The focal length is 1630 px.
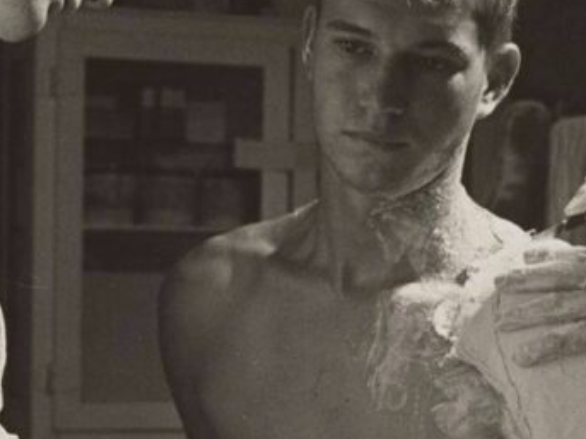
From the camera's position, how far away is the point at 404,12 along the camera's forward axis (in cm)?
130

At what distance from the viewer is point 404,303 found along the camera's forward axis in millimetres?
1359

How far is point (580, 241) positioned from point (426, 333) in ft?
0.50

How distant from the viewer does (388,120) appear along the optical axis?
1.30m

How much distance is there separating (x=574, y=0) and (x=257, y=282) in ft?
1.18

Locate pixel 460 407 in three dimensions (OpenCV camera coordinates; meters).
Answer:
(0.14, 0.15, 1.31)

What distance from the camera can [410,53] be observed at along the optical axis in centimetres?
130

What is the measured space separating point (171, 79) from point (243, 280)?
0.18 metres

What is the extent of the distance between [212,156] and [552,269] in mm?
312

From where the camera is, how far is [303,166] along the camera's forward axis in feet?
4.54

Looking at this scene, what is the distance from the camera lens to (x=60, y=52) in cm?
137

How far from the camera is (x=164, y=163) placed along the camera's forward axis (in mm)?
1376

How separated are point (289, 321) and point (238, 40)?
0.24 meters

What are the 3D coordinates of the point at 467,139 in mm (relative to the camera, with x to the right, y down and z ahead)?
(146, -68, 1365)

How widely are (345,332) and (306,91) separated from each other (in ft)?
0.67

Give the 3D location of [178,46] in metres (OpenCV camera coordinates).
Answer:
(-0.09, -0.14, 1.38)

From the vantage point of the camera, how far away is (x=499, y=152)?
1.39 meters

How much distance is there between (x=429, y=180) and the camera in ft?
4.42
